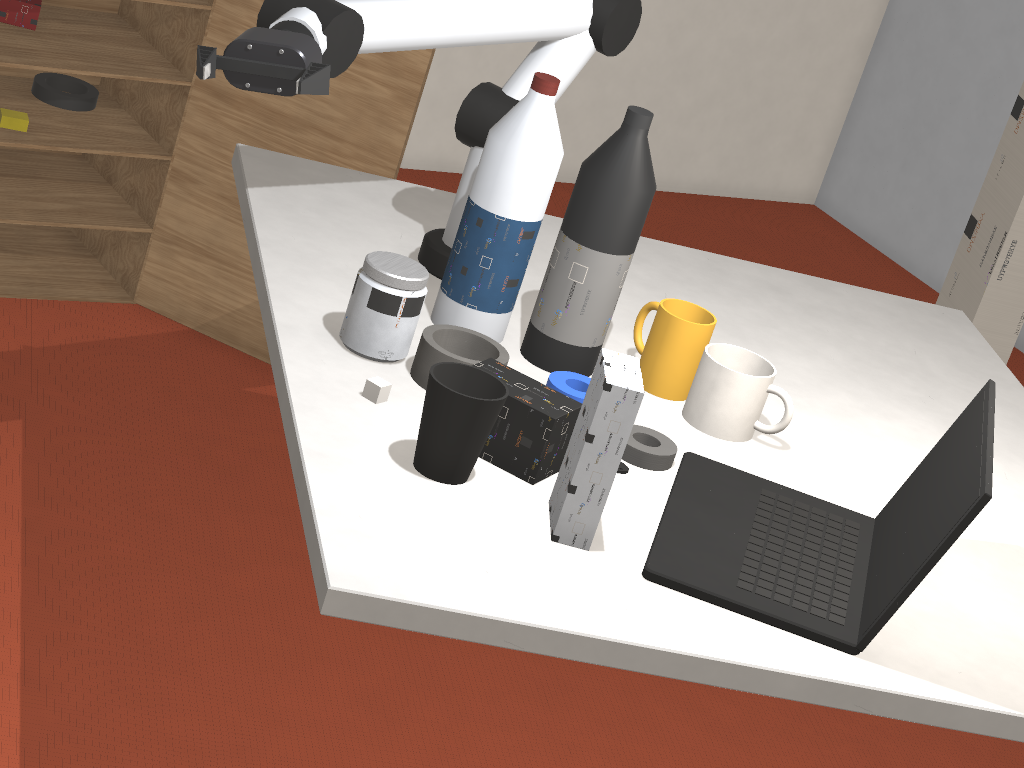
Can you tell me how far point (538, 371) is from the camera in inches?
114.80

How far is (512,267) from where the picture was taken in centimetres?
290.6

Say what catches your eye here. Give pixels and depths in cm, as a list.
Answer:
- cup (456, 420): 253.1 cm

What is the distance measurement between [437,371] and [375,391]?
0.458 ft

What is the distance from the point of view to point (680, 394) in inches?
116.51

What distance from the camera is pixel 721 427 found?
289.0 cm

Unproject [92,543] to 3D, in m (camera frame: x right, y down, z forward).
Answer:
(-0.585, 0.222, 3.601)

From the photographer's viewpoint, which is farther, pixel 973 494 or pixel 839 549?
pixel 839 549

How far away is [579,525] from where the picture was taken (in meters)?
2.514

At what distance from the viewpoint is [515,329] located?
9.889 feet

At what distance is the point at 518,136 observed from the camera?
2.849m

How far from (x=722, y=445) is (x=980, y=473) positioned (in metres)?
0.458

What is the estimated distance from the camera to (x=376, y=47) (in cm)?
285.1

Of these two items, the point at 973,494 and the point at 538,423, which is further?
the point at 538,423

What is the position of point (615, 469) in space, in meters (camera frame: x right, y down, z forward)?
(0.100, 0.083, 2.491)

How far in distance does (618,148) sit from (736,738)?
3.696 feet

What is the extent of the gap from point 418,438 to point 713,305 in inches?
32.54
